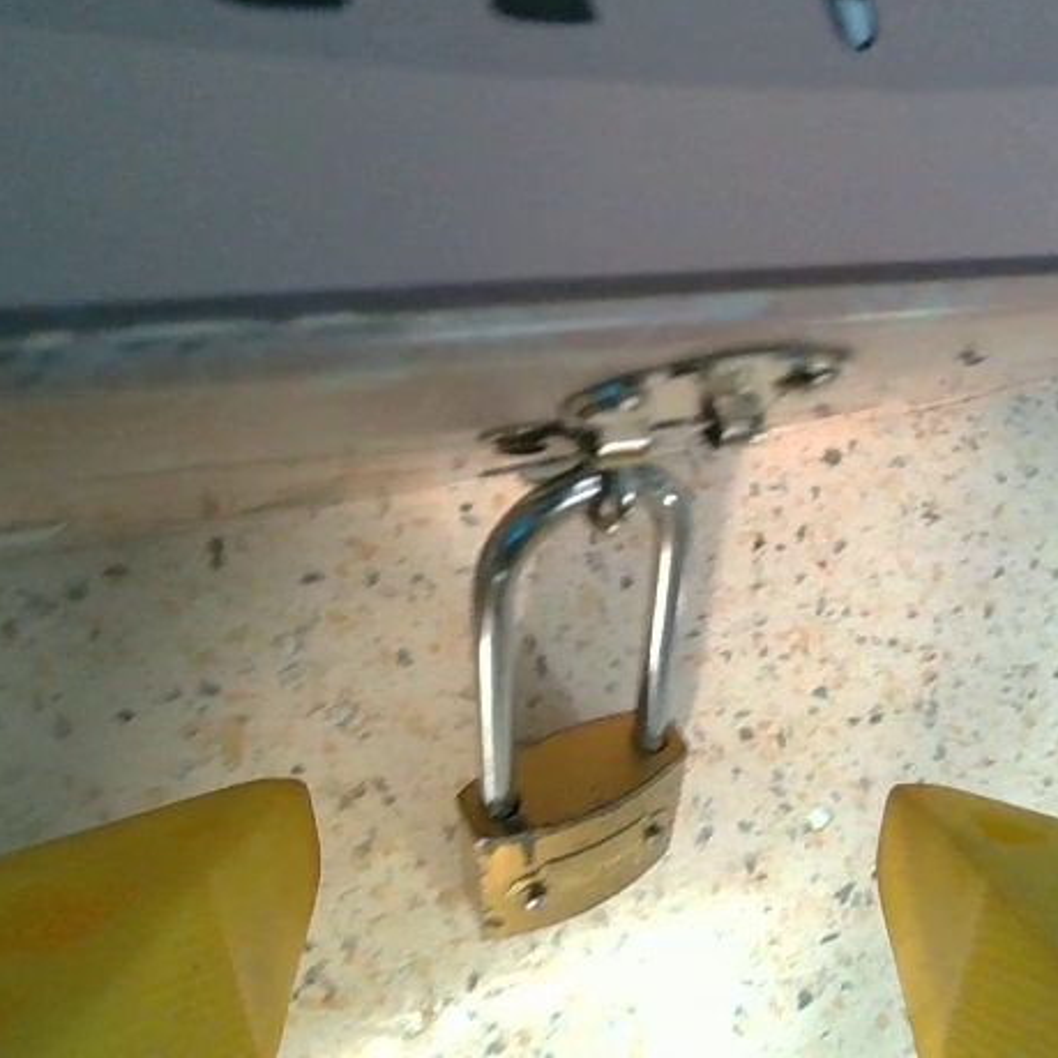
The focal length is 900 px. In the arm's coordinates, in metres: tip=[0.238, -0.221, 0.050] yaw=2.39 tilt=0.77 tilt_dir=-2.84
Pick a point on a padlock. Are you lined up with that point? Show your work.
Padlock: pixel (572, 817)
Spot straight below the gripper: (539, 810)
Gap right in the image ≈ 0.004 m
Gap up in the image ≈ -0.001 m
Image right, in the arm's axes = (cos(yaw), sin(yaw)) = (cos(2.39), sin(2.39)) = (-0.731, 0.683)
Image up, in the arm's axes = (-sin(yaw), cos(yaw)) = (-0.683, -0.731)
Move = gap right * image right + gap up * image up = 0.004 * (-0.731, 0.683) + (-0.001) * (-0.683, -0.731) = (-0.002, 0.003) m
Target = tip + move = (0.238, -0.221) + (-0.002, 0.003) = (0.236, -0.218) m
Distance to move = sqrt((-0.002)^2 + 0.003^2) = 0.004 m
Lined up (within 0.02 m)? 0.004 < 0.02, so yes
